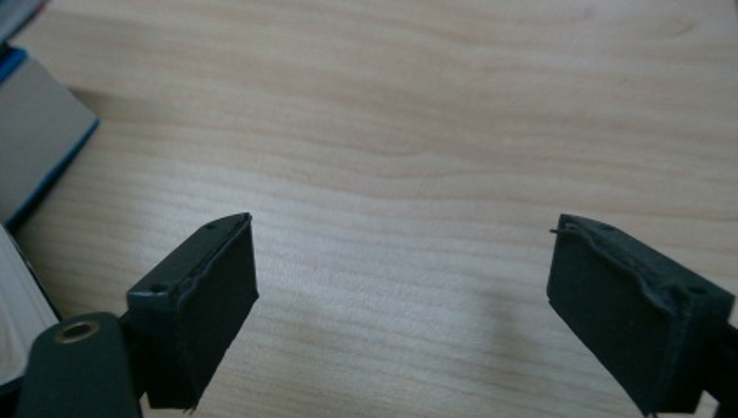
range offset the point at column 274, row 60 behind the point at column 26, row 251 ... 3.4cm
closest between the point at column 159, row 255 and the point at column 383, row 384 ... the point at column 383, row 384
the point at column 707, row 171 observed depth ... 13.8cm
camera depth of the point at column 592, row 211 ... 13.4cm
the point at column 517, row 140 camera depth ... 14.8cm
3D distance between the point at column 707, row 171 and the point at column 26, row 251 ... 25.2cm
